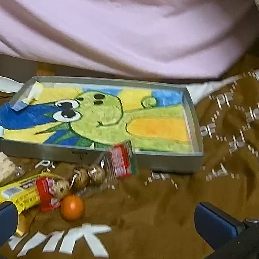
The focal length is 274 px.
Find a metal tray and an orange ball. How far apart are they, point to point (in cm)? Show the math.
Metal tray: at (194, 119), depth: about 48.4 cm
Orange ball: at (72, 208), depth: about 33.3 cm
Difference in the image plane: about 23.6 cm
Depth difference = 48.4 - 33.3 = 15.1 cm
Straight-line distance = sqrt(difference in the image plane^2 + depth difference^2) = sqrt(23.6^2 + 15.1^2) = 28.0 cm
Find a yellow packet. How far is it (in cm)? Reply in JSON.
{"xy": [19, 193], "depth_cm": 32.7}
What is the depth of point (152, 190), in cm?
36.3
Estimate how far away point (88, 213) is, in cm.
34.5
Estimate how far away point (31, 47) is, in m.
0.584
